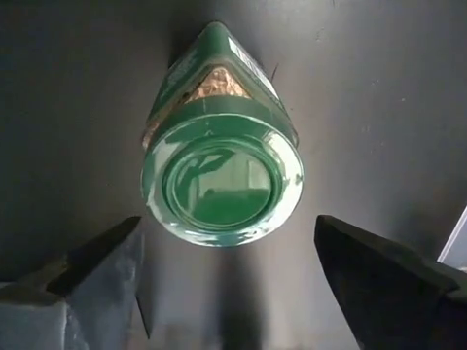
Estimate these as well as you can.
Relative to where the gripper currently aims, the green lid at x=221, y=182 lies 6 millimeters left and 23 millimeters up.
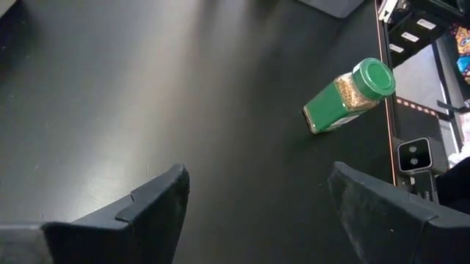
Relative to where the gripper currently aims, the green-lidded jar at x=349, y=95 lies 110 millimeters right and 7 millimeters up.
